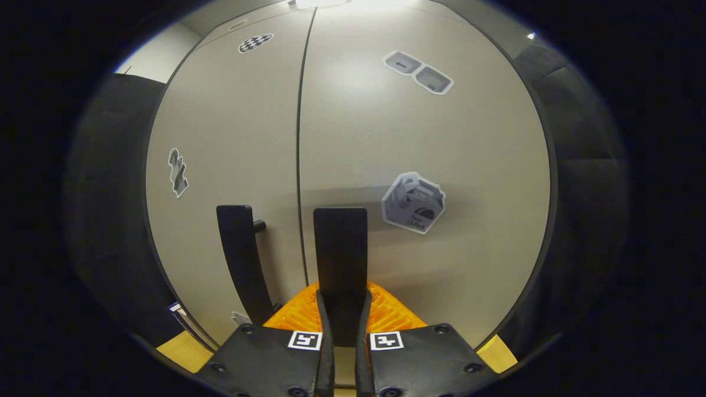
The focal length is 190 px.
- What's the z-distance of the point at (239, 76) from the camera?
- I'd say 0.130 m.
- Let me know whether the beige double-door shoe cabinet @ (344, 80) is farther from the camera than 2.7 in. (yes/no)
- yes
